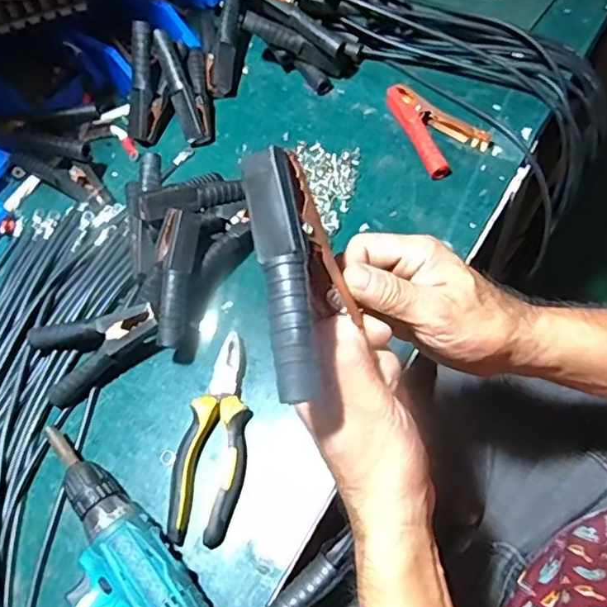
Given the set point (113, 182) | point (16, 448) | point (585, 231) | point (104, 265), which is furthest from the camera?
point (585, 231)

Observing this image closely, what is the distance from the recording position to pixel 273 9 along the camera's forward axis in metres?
0.714

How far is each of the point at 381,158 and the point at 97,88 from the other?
39.0cm

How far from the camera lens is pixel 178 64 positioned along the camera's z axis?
2.307ft

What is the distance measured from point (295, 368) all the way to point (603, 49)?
177.5cm

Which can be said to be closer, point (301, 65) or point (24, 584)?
point (24, 584)

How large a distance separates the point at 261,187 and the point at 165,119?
1.568ft

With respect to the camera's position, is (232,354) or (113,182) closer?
(232,354)

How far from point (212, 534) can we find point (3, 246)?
0.428 m

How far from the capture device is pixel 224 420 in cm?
54.8

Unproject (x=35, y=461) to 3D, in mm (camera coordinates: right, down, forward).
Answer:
(-268, 158, 576)

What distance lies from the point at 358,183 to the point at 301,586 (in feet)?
1.419

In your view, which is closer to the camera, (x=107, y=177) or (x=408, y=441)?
(x=408, y=441)

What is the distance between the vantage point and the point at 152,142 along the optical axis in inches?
28.91

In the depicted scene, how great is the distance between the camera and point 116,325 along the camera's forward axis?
1.892 ft

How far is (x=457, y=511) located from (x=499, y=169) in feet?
2.112

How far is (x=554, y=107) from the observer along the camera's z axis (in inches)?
27.45

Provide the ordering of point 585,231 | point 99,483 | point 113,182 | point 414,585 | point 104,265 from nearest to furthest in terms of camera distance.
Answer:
point 414,585 → point 99,483 → point 104,265 → point 113,182 → point 585,231

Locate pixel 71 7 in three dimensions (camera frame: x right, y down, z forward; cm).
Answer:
(-29.5, -37.6, 72.4)

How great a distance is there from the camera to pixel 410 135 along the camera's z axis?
0.686 meters

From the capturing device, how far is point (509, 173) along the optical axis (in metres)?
0.663

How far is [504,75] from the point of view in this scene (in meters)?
0.709

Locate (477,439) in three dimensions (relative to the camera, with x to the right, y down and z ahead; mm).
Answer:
(335, 262, 1102)
